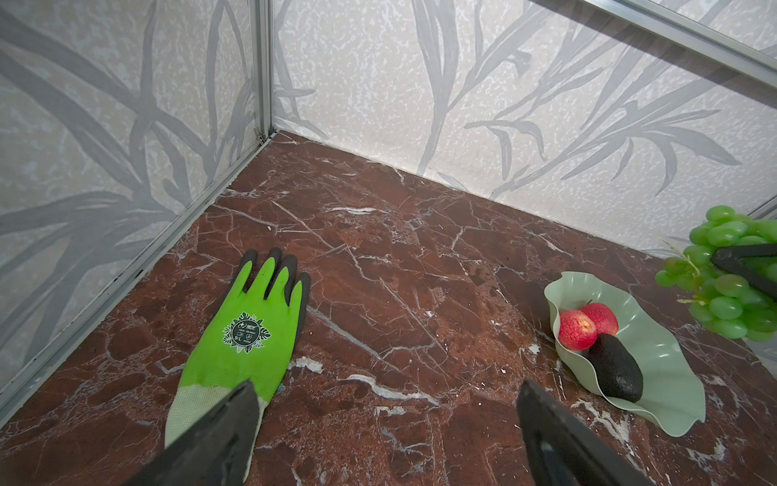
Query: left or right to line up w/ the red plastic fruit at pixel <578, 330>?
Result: right
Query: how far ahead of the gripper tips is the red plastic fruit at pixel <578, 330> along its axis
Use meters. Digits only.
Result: 0.244
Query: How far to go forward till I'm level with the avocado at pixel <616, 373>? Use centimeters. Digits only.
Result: 19.3
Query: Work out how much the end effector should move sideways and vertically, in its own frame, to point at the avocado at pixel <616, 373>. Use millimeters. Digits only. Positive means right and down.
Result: (+318, +230)
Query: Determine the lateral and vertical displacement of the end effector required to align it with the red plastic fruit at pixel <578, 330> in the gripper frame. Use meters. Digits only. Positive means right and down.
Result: (+0.290, +0.206)
